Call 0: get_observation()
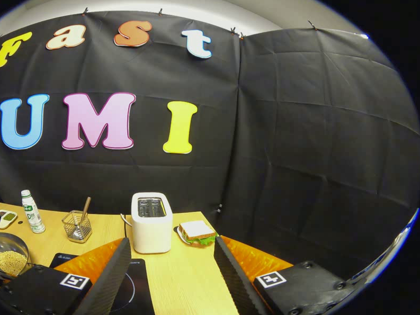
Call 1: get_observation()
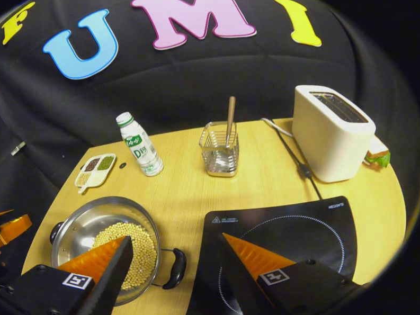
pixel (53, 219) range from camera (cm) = 36.8
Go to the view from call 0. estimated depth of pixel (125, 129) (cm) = 80.5
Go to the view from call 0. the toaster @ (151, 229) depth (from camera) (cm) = 42.0
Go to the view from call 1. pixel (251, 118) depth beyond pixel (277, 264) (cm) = 66.4
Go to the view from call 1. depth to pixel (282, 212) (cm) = 26.0
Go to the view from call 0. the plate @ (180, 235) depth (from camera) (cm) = 56.3
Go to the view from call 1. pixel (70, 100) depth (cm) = 55.1
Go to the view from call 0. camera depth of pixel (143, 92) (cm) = 83.3
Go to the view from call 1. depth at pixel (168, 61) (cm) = 54.2
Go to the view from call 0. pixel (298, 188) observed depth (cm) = 80.5
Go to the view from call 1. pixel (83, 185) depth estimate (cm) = 45.3
